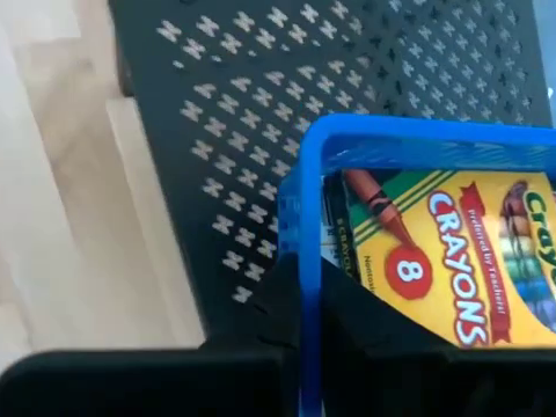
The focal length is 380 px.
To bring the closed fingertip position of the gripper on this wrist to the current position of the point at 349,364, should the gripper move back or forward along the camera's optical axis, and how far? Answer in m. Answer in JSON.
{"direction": "back", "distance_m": 0.043}

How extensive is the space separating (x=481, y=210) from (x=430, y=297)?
0.040m

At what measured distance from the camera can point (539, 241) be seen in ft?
0.483

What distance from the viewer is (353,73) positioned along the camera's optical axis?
7.06 inches

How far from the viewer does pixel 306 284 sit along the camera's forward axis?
8.4 centimetres

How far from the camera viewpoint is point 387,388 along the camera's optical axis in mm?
51

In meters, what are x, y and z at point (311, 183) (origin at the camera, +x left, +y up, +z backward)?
(-0.007, 0.006, -0.085)

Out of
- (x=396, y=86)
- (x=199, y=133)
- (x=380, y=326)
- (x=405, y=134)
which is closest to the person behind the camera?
(x=380, y=326)

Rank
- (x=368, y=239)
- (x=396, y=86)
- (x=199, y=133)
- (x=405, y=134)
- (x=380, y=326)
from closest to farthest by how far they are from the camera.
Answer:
(x=380, y=326), (x=405, y=134), (x=368, y=239), (x=199, y=133), (x=396, y=86)

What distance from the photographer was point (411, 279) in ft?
0.436

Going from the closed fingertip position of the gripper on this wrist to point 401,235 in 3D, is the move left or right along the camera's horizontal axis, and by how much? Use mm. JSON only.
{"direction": "right", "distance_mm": 36}

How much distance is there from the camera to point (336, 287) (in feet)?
0.268

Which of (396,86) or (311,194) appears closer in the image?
(311,194)

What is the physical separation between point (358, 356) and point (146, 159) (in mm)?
264

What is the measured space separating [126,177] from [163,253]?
6.5 centimetres

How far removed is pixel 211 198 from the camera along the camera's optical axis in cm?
15.6

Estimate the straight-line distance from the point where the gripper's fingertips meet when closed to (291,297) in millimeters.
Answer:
33

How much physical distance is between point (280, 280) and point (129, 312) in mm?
244

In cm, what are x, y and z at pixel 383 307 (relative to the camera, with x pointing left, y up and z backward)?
(-2.0, -1.9, -7.3)

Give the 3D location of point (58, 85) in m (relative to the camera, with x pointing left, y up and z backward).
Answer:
(0.158, 0.089, -0.266)

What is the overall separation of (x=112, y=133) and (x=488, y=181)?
25.0 cm

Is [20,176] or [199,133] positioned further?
[20,176]

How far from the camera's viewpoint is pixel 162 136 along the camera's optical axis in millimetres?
147

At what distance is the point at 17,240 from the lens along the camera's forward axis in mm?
260

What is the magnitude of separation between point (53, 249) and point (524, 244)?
0.286 metres

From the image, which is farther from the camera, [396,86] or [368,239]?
[396,86]

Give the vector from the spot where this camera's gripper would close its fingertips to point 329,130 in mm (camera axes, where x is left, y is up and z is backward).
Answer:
(-4, 36, 22)
